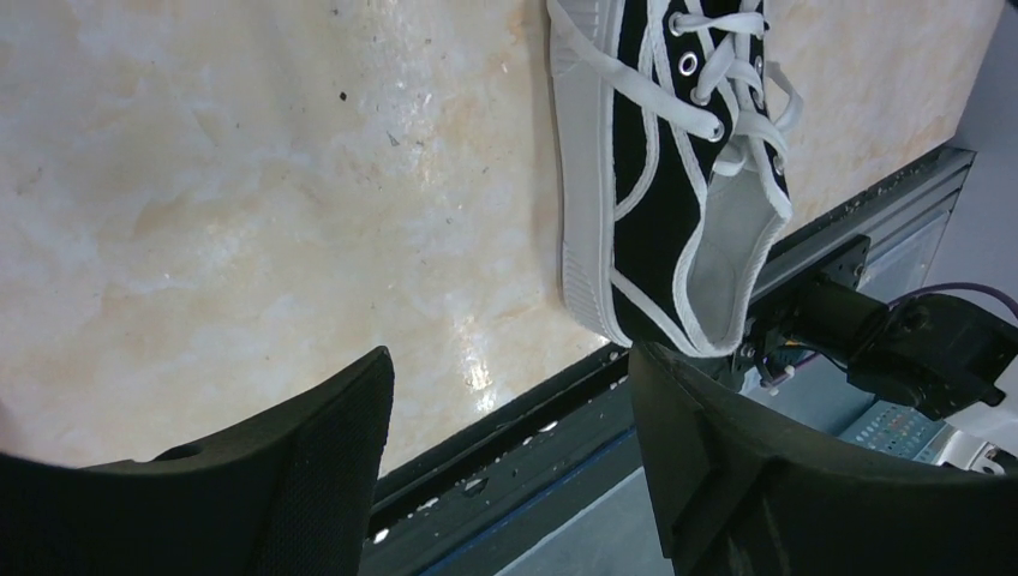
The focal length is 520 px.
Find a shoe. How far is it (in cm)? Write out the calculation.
Pixel: (672, 149)
Edges: (563, 178), (783, 178)
Span in the image = 783 - 563 = 220 px
Physical span ~ 10.1 cm
Depth = focal length * physical span / span in the image = 520 * 10.1 / 220 = 23.9 cm
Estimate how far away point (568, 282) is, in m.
0.291
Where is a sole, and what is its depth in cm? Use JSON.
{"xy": [585, 95], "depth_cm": 22.3}
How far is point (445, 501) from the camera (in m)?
0.330
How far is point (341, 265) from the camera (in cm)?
22.1
